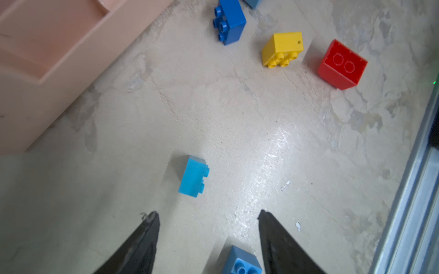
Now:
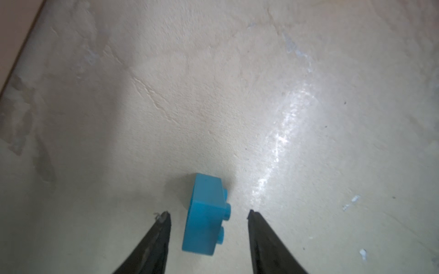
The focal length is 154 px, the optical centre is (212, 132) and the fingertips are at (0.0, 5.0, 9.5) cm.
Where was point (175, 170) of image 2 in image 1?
[176, 152]
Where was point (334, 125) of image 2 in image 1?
[271, 133]
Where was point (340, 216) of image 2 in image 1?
[280, 195]
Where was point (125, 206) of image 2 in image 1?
[138, 175]
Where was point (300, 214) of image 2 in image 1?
[254, 191]
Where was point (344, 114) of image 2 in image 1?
[276, 127]
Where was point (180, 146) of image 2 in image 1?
[181, 137]
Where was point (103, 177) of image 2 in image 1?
[128, 152]
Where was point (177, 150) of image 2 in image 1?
[179, 139]
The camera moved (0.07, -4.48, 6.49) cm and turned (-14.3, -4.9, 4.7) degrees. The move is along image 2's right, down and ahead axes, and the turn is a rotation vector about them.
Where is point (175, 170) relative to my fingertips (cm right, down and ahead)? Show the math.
Match in image 1: (176, 152)
Lens distortion: small
Without the rotation = (176, 152) rotated by (14.3, 4.9, -4.7) degrees = (190, 116)
Shift in y = 116 - 170 = -54 px
Pixels from centre = 116 - 132 = -16 px
Depth = (focal length * move down - pixels from centre * move ahead) / shift = (154 * (-4.48) - (-16) * 6.49) / (-54) = (-689.92 - (-103.84)) / (-54) = -586.08 / (-54) = 10.9 cm
Right of the camera ≈ -2.6 cm
Down from the camera ≈ 2.5 cm
From the fingertips = (right, down, depth) - fingertips = (-2.6, 2.5, 10.9) - (0.0, 5.0, 9.5) = (-2.6, -2.5, 1.4) cm
If I closed now, would that point be between the fingertips? no
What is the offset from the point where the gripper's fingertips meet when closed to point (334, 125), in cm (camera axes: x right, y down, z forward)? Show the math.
Match in image 1: (271, 133)
Lens distortion: small
Without the rotation = (271, 133) rotated by (14.3, 4.9, -4.7) degrees = (287, 87)
Shift in x = 287 - 334 = -47 px
Pixels from centre = 287 - 212 = 75 px
Depth = (focal length * move right - pixels from centre * move ahead) / shift = (154 * 0.07 - 75 * 6.49) / (-47) = (10.78 - 486.75) / (-47) = -475.97 / (-47) = 10.1 cm
Right of the camera = (x - centre x) * depth / focal length = (334 - 212) * 10.1 / 154 = 8.0 cm
Down from the camera = (y - centre y) * depth / focal length = (125 - 132) * 10.1 / 154 = -0.5 cm
From the fingertips = (right, down, depth) - fingertips = (8.0, -0.5, 10.1) - (0.0, 5.0, 9.5) = (8.0, -5.5, 0.6) cm
If I closed now, would that point be between the fingertips? no
